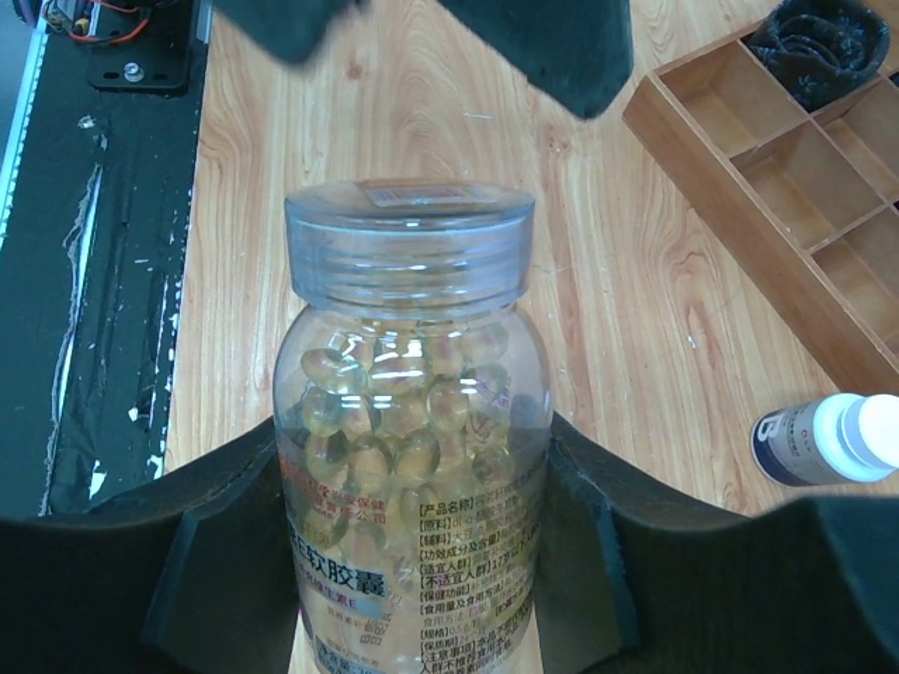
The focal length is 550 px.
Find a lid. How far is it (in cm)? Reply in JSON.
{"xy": [379, 249], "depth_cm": 7.2}
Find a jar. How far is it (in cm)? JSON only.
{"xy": [413, 406], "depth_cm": 7.7}
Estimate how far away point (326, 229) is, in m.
0.074
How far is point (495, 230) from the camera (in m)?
0.076
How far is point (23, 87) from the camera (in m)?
0.399
